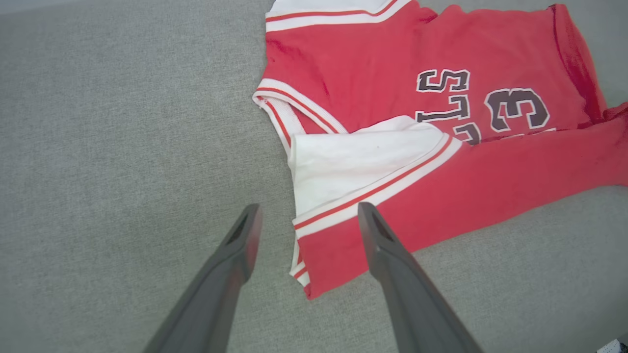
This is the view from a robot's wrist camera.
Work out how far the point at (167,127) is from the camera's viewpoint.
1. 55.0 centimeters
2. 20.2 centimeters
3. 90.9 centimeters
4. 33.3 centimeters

2.

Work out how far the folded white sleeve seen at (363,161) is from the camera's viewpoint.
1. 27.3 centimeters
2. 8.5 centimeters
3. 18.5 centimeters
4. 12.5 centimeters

3.

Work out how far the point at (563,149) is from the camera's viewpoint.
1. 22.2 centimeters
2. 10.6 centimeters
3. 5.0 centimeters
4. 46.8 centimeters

1.

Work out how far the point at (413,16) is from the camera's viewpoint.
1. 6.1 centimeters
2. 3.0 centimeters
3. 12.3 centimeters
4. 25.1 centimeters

4.

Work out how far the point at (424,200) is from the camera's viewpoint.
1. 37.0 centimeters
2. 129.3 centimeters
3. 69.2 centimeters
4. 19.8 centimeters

4.

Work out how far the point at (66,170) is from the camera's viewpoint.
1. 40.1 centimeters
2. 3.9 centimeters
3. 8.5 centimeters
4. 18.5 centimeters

4.

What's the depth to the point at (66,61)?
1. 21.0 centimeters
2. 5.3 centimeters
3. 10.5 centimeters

1.

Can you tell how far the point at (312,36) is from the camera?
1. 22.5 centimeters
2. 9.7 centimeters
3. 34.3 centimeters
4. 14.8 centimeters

1.

